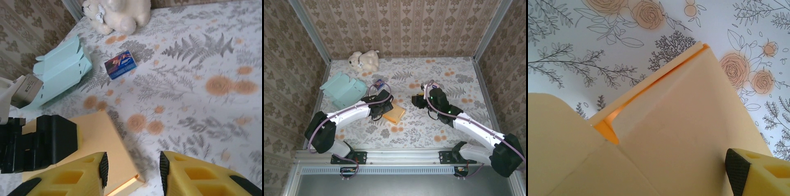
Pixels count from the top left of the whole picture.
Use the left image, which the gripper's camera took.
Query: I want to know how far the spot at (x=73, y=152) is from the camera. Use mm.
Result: about 212 millimetres
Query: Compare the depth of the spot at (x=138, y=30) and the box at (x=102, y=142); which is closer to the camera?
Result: the box at (x=102, y=142)
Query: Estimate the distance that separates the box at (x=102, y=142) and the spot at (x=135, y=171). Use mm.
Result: about 71 millimetres
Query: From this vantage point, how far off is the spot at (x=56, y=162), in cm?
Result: about 18.7 centimetres
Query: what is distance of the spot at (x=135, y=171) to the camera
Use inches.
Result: about 9.1 inches
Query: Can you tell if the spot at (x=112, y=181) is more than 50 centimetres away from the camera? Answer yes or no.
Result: no
